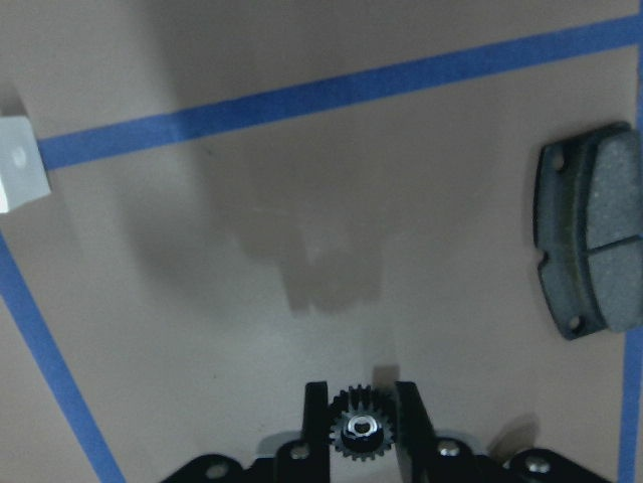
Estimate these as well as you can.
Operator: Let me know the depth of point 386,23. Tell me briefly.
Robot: Along the camera's viewing axis, point 386,23 is 6.0 in out.
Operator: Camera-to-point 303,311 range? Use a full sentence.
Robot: Relative to the camera, point 303,311 sits at a depth of 7.3 in.
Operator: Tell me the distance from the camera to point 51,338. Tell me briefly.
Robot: The distance from the camera to point 51,338 is 6.9 in.
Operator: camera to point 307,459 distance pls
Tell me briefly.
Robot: The image puts point 307,459 at a depth of 4.3 in.
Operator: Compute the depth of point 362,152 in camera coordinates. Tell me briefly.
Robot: Measured from the camera, point 362,152 is 6.5 in away.
